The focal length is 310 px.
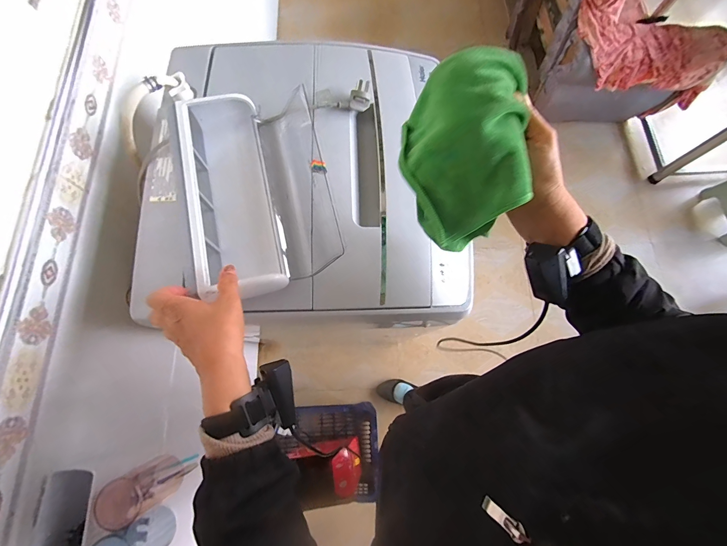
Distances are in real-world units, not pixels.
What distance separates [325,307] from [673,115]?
6.833ft

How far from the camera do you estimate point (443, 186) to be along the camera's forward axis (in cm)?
33.2

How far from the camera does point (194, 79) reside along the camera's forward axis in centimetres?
57.2

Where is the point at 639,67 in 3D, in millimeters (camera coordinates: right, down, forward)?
(1038, -773, 1174)

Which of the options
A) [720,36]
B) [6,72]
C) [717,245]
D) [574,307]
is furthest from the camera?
[717,245]

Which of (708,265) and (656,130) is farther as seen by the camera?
(656,130)

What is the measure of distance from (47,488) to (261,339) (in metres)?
0.87

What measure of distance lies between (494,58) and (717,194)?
1.80 m

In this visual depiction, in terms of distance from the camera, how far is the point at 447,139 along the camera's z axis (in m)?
0.31

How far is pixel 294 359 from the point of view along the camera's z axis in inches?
52.45

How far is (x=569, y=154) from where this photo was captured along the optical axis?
4.814 feet

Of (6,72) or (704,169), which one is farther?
(704,169)

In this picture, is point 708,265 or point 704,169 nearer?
point 708,265

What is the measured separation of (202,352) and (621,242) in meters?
1.73

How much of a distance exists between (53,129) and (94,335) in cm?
34.4

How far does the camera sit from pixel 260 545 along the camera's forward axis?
25.6 cm

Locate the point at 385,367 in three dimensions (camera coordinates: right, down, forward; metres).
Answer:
(0.096, 0.405, 1.340)

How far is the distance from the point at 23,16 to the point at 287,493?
28.49 inches

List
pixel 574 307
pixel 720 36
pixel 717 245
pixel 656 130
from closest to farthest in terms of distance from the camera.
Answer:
pixel 574 307 < pixel 720 36 < pixel 717 245 < pixel 656 130

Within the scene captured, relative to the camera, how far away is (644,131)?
156.4 cm

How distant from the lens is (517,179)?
30.3cm

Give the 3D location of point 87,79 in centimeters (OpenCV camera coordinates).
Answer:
(-47.6, -33.3, 53.7)

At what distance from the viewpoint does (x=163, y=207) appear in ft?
1.65
